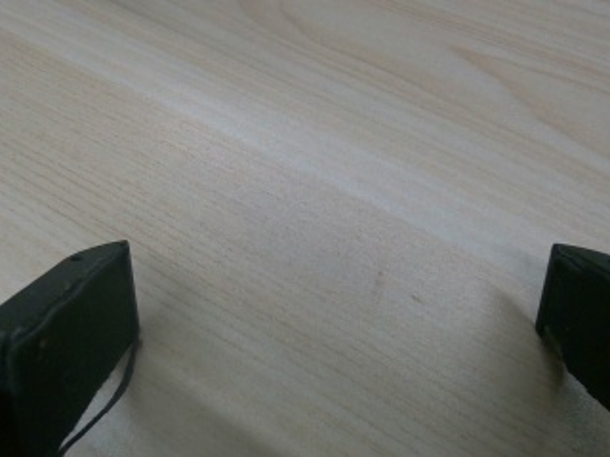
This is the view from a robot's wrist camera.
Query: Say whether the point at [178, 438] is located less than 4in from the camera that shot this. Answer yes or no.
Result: yes
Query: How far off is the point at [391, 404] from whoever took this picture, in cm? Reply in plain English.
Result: Along the camera's viewing axis, the point at [391, 404] is 9cm out.
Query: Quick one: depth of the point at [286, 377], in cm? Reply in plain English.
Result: From where the picture was taken, the point at [286, 377] is about 9cm away.
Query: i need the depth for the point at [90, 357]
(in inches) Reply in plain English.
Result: The point at [90, 357] is at a depth of 3in.
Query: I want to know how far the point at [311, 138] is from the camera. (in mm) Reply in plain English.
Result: The z-distance from the camera to the point at [311, 138] is 123mm.
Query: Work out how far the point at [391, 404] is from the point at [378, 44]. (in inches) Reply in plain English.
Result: Measured point to point, the point at [391, 404] and the point at [378, 44] are 4in apart.
